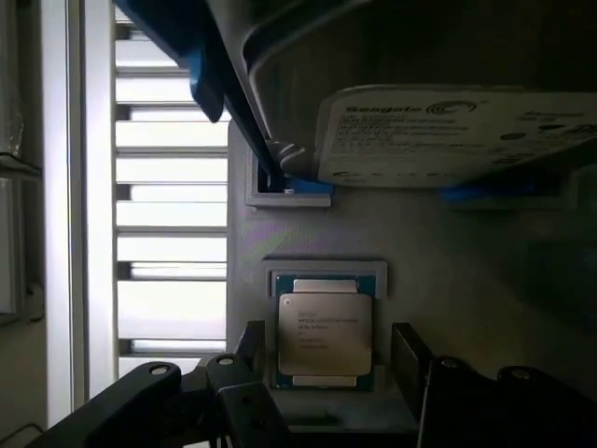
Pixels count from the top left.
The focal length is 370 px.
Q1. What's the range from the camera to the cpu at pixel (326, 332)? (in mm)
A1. 164 millimetres

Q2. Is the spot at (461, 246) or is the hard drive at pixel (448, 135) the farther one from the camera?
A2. the spot at (461, 246)

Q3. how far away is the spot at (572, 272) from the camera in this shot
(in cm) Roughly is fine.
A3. 14 centimetres

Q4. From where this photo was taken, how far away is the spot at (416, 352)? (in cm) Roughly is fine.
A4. 12 centimetres

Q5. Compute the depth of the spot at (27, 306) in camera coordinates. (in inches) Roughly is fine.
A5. 38 inches

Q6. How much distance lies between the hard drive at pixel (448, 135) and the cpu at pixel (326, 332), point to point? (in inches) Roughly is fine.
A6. 4 inches

